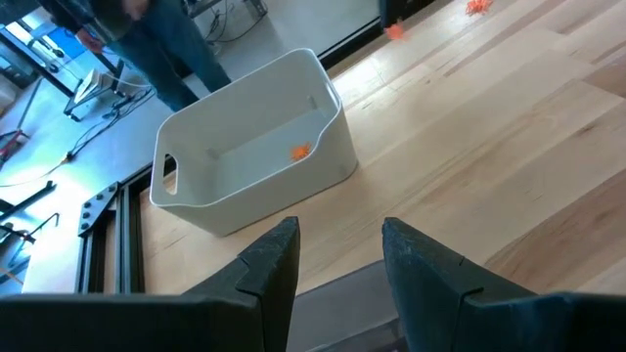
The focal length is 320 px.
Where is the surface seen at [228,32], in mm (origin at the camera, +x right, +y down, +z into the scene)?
(-821, -1383, 2987)

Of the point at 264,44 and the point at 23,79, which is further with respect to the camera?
the point at 23,79

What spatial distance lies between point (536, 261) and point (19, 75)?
5.303 metres

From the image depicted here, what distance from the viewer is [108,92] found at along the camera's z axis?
9.949 ft

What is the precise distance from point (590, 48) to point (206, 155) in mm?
422

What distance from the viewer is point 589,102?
0.890 feet

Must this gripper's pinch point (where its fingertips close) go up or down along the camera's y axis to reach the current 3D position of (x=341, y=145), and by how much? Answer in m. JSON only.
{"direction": "up", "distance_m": 0.048}

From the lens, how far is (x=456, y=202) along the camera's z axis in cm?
26.3

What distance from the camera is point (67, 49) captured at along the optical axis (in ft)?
11.358

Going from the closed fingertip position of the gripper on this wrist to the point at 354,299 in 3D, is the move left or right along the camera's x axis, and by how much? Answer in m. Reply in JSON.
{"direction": "right", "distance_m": 0.021}

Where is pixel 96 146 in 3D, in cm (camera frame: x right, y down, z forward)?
(-180.1, -26.7, 258.6)

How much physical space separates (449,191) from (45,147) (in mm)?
3774

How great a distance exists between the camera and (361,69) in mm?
417

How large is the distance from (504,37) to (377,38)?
0.161 m

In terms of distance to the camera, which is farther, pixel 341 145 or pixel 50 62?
pixel 50 62

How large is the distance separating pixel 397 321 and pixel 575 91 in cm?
25.8

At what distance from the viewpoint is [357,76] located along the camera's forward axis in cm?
41.1

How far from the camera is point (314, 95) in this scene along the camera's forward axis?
14.48 inches

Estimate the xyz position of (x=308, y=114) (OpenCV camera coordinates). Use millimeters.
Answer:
(-8, -78, 390)

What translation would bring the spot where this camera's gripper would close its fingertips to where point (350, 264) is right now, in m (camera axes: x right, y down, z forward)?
(0.020, 0.053, 0.156)

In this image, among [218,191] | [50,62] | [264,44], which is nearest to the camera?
[218,191]

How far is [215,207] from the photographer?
0.290 meters

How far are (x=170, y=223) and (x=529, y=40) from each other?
0.455 m

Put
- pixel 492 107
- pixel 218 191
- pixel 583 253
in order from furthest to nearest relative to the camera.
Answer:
pixel 218 191
pixel 492 107
pixel 583 253

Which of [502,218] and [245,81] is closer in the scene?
[502,218]

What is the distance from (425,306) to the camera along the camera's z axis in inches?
2.91

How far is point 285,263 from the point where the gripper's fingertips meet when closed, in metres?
0.038
